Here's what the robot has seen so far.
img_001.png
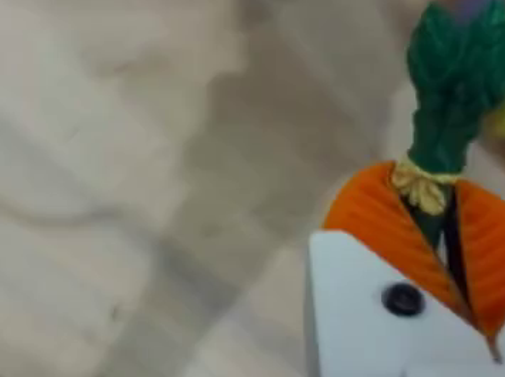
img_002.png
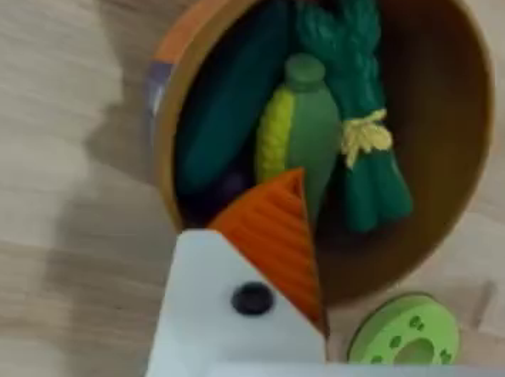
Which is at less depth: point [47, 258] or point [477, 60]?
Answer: point [477, 60]
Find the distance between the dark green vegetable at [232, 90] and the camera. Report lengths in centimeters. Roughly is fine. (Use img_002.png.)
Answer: about 19 centimeters
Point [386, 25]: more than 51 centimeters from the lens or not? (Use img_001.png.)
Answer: no
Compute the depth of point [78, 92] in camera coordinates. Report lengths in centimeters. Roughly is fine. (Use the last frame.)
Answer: about 25 centimeters
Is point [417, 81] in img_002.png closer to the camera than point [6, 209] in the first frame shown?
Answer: yes
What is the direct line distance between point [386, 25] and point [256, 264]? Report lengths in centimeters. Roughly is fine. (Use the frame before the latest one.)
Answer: about 18 centimeters
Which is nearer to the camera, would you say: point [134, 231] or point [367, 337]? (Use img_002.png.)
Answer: point [134, 231]
